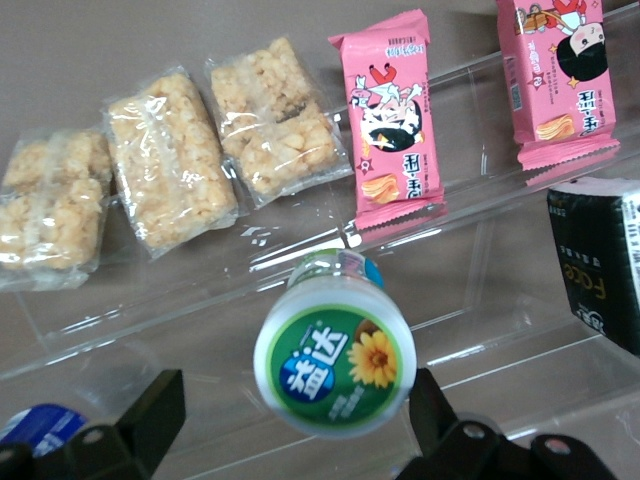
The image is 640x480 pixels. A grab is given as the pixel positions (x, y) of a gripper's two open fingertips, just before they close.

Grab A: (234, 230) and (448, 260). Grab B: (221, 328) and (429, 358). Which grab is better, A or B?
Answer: B

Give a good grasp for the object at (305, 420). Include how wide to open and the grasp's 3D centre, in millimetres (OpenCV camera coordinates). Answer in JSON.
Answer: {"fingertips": [[235, 341], [424, 326]], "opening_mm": 77, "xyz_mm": [2, 38, 157]}

